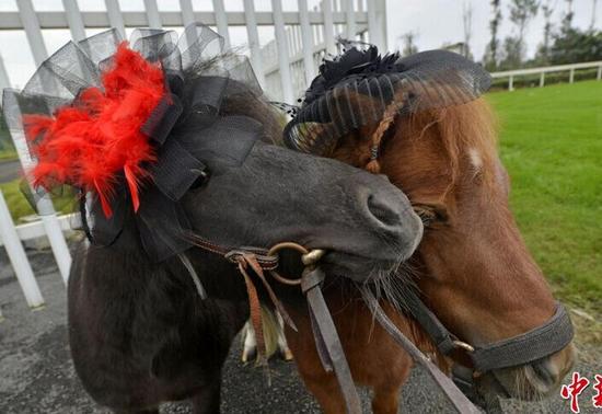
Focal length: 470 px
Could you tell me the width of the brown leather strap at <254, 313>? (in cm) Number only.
1.5
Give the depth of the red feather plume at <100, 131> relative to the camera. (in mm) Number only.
615
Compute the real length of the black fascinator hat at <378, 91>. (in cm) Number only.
27.8
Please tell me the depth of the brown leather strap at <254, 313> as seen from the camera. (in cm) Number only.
64.5
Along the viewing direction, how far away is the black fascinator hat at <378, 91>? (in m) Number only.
0.639
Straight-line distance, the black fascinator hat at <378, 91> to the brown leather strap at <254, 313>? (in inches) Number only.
13.6
